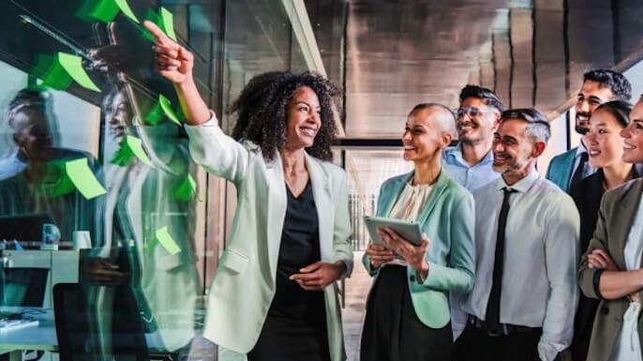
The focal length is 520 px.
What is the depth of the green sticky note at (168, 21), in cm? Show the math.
Edge pixels: (160, 6), (175, 41)
Physical span ≈ 16.8 cm
Apparent span = sqrt((175 - 160)^2 + (41 - 6)^2) = 38 px
Depth = focal length * physical span / apparent span = 520 * 16.8 / 38 = 229.9 cm
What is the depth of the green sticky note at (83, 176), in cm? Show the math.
Edge pixels: (72, 159), (95, 198)
Physical span ≈ 14.5 cm
Apparent span = sqrt((95 - 72)^2 + (198 - 159)^2) = 45 px
Depth = focal length * physical span / apparent span = 520 * 14.5 / 45 = 167.6 cm
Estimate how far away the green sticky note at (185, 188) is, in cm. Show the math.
Edge pixels: (188, 174), (188, 201)
Physical span ≈ 14.7 cm
Apparent span = 201 - 174 = 27 px
Depth = focal length * physical span / apparent span = 520 * 14.7 / 27 = 283.1 cm
